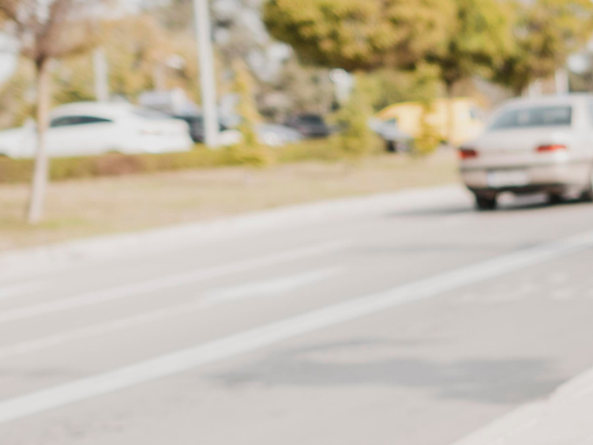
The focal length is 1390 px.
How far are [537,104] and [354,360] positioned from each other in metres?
12.4

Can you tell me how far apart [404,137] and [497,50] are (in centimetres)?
696

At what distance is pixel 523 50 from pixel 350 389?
4545cm

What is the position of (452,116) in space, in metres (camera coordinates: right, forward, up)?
(4.70, 41.77, 3.20)

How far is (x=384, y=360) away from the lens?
8.07 m

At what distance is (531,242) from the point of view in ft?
46.9

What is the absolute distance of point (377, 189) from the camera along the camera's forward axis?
25184 mm

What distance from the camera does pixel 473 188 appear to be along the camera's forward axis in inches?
752

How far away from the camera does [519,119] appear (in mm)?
19935

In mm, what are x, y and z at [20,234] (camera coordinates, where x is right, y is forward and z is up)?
(-3393, 18131, -157)

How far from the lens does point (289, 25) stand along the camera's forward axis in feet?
151

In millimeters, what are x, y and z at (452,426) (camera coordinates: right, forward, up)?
(701, 6249, -924)

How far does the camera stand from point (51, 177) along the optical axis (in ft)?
92.9

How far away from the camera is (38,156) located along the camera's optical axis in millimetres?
20212

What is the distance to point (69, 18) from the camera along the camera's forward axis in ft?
63.6
